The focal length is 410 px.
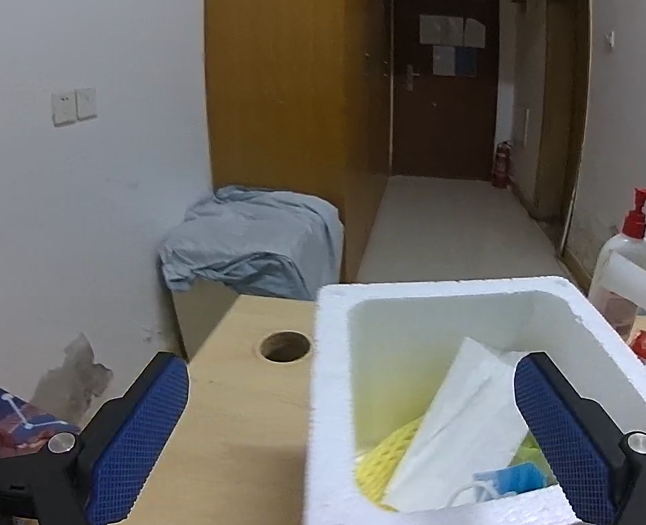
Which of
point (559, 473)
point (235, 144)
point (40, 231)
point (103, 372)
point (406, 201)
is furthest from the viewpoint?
point (406, 201)

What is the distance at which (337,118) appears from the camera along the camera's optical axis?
1527mm

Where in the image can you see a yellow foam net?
[381, 458]

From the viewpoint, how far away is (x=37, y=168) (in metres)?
0.82

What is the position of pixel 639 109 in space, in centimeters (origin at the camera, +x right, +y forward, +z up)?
(134.1, 127.4, 63.7)

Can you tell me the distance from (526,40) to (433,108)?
1.17 m

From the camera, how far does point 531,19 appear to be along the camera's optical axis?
2.64m

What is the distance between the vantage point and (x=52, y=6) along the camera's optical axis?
2.358 feet

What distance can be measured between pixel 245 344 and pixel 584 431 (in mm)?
440

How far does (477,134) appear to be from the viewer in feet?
12.25

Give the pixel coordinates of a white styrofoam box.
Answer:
(340, 508)

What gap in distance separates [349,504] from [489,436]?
0.465ft

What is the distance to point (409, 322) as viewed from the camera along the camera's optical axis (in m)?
0.26

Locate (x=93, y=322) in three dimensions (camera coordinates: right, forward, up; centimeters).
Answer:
(-68.5, 108.1, -18.7)

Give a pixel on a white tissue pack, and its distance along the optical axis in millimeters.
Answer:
(464, 430), 235 millimeters

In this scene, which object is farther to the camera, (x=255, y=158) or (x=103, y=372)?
(x=255, y=158)

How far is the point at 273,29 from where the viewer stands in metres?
1.42

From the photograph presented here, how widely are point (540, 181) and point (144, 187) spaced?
267.3 cm

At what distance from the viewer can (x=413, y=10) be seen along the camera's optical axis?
335.1 centimetres

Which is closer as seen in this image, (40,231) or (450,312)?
(450,312)
